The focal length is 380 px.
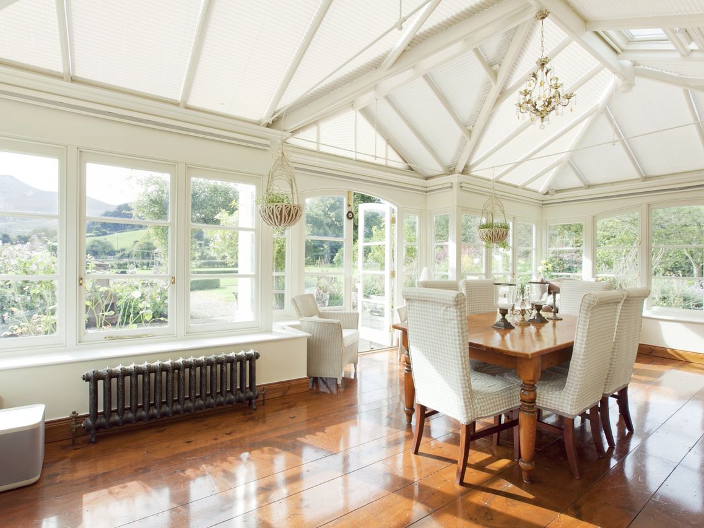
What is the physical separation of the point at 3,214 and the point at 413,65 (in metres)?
3.42

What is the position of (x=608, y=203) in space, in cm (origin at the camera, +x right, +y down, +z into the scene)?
(428, -101, 631)

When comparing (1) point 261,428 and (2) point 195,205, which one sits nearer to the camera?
(1) point 261,428

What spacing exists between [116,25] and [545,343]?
360cm

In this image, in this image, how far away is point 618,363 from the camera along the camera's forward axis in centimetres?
265

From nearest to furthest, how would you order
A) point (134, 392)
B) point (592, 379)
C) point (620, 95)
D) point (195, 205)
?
point (592, 379) → point (134, 392) → point (195, 205) → point (620, 95)

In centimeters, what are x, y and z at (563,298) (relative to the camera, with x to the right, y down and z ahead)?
(238, 38, 426)

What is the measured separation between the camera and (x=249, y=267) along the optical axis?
3880mm

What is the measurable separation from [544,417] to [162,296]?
3551 mm

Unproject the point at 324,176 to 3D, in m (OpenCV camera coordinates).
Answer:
(-0.36, -1.14, 5.00)

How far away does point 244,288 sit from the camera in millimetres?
3871

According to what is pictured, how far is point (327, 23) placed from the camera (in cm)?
286

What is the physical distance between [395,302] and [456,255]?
1.16m

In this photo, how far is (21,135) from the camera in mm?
2871

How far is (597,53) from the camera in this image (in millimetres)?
3270

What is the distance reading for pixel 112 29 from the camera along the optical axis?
8.75 feet

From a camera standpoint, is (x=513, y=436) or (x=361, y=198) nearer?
(x=513, y=436)

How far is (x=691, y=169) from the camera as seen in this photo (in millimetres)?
5386

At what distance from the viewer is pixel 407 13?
9.36 feet

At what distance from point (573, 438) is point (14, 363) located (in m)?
3.77

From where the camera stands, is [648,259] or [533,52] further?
[648,259]

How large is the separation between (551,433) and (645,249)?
4.42 metres

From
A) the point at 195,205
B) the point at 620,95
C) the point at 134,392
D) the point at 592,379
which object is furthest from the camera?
the point at 620,95
